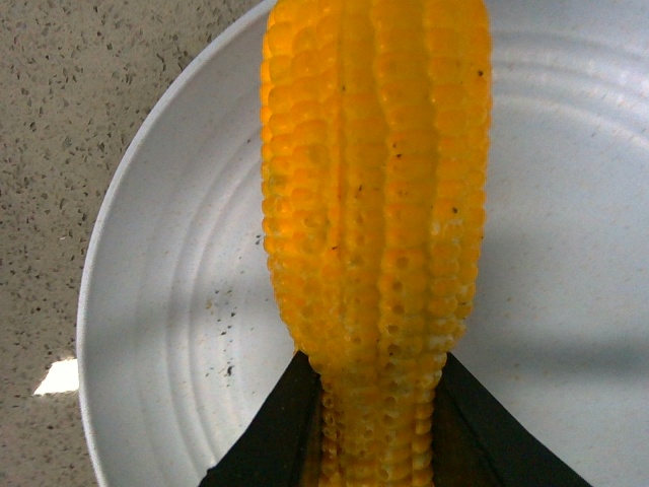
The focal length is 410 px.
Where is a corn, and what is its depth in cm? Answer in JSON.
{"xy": [377, 85], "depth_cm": 6.4}
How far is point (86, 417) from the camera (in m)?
0.113
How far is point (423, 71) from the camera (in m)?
0.063
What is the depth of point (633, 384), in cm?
11.0
